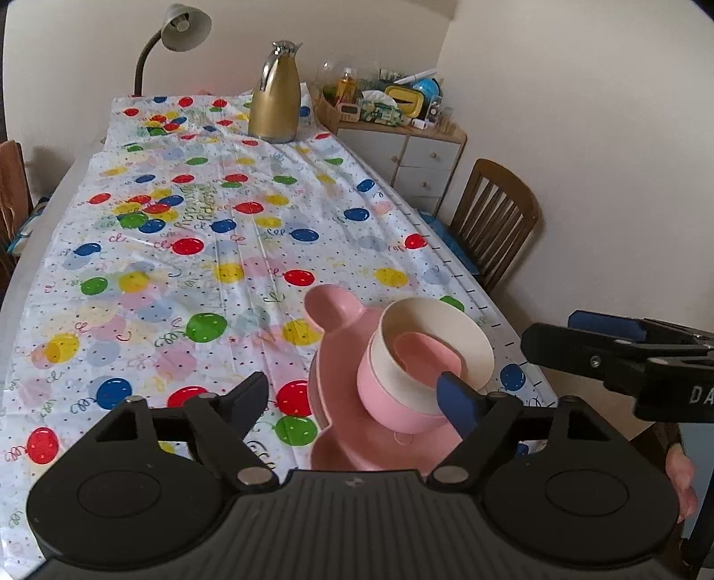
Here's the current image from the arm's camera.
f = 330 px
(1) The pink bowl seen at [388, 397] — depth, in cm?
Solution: Approximately 27.1 cm.
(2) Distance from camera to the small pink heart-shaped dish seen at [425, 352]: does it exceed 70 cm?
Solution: No.
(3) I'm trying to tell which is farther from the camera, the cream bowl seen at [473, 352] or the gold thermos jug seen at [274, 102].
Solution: The gold thermos jug.
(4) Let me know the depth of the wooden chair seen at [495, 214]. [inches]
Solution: Approximately 46.8 in.
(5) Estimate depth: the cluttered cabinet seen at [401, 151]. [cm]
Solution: Approximately 118.0 cm.
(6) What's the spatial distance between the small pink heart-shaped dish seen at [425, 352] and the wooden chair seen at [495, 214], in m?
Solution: Approximately 1.058 m.
